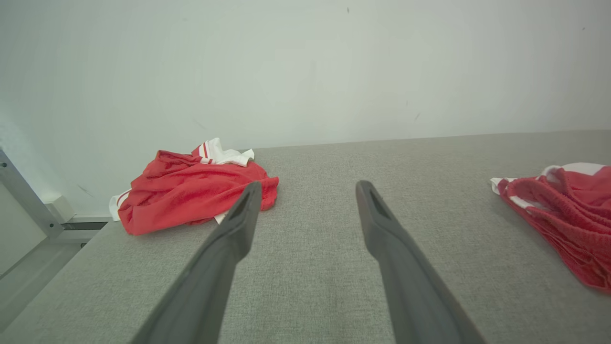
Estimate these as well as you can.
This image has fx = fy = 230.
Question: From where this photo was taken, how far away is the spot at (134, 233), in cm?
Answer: approximately 26.3 centimeters

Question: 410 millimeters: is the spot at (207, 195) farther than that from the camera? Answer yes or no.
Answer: no

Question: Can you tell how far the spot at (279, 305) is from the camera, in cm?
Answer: approximately 19.1 centimeters

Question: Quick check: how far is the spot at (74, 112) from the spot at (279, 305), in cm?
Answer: approximately 80.5 centimeters

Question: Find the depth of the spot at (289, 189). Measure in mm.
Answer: approximately 320 millimeters

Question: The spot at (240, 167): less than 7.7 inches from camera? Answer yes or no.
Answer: no

